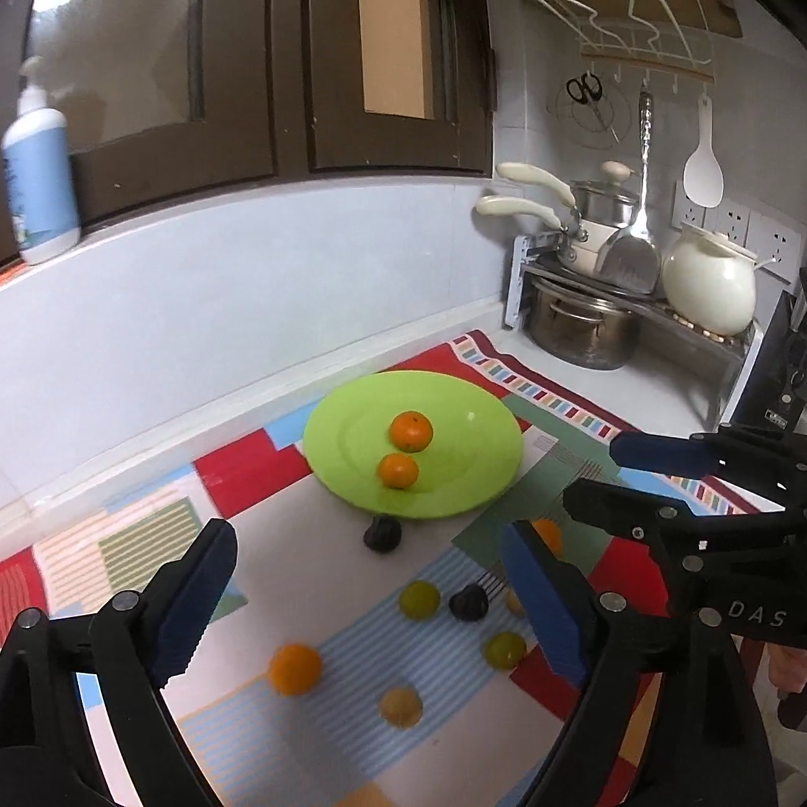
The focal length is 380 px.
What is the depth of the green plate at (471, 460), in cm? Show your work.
Real span: about 21.2 cm
Opposite edges: (305, 428), (520, 459)
Span in the image = sqrt((520 - 305)^2 + (459 - 428)^2) = 217 px
Depth = focal length * real span / span in the image = 380 * 21.2 / 217 = 37.1 cm
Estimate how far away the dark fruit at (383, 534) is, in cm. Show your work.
Real span: about 2.9 cm
Opposite edges: (373, 550), (394, 518)
Span in the image = sqrt((394 - 373)^2 + (550 - 518)^2) = 38 px
Depth = focal length * real span / span in the image = 380 * 2.9 / 38 = 29.0 cm
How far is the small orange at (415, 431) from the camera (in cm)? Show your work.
Real span: about 4.2 cm
Opposite edges: (388, 431), (432, 431)
Span in the image = 432 - 388 = 44 px
Depth = focal length * real span / span in the image = 380 * 4.2 / 44 = 36.3 cm
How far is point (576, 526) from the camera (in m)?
0.29
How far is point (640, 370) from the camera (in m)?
0.51
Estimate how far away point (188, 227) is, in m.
0.26
